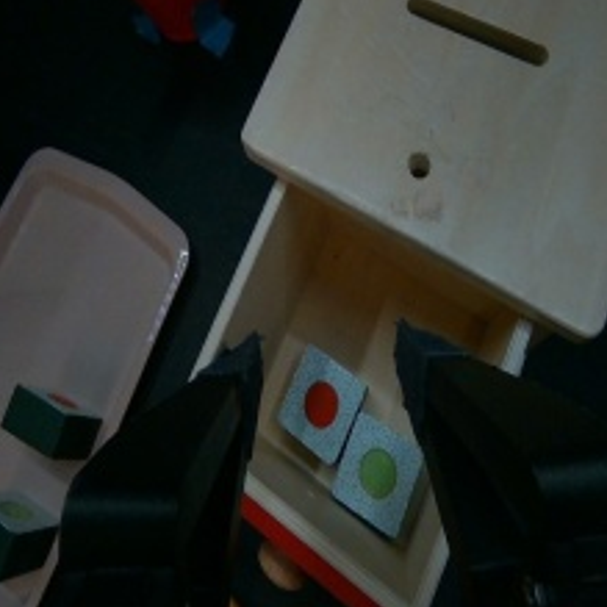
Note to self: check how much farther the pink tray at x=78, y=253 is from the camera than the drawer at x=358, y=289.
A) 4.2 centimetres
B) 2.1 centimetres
A)
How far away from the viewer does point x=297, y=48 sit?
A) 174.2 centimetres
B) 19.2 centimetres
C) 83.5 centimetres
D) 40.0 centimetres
B)
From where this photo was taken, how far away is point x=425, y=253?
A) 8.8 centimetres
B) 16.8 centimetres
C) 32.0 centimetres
B)
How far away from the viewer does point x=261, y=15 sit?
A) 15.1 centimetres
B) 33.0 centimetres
B)
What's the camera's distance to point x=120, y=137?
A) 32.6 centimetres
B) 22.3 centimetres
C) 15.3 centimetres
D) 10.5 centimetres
A)
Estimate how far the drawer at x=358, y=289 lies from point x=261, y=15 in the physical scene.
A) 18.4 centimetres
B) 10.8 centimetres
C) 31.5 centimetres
A)
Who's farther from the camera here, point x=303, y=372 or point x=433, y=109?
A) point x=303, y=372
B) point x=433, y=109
A)
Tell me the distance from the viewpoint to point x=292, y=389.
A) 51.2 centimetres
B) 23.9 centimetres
B)
